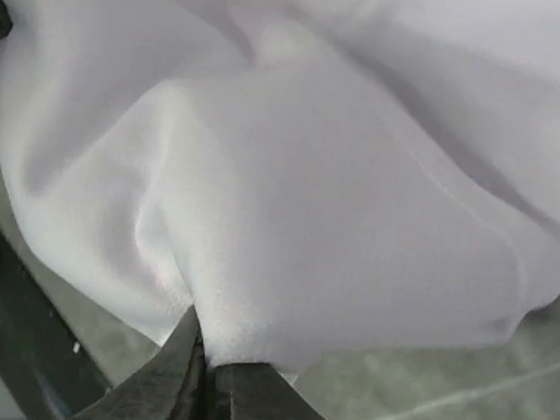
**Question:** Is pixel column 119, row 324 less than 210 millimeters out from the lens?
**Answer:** no

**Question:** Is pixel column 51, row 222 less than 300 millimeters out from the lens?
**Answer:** yes

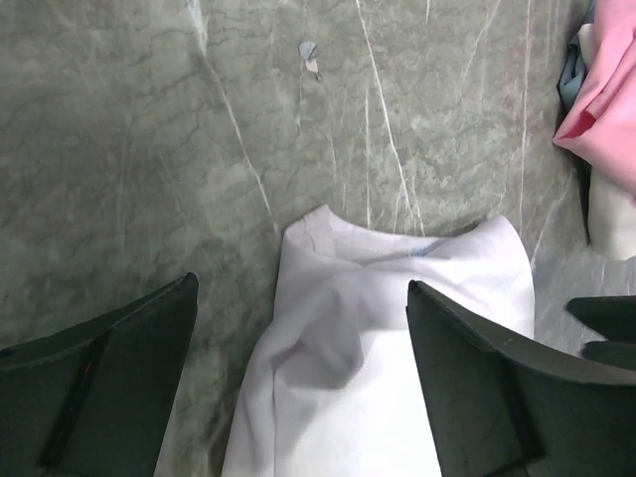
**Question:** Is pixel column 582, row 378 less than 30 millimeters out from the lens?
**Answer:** no

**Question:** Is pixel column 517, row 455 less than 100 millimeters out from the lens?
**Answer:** yes

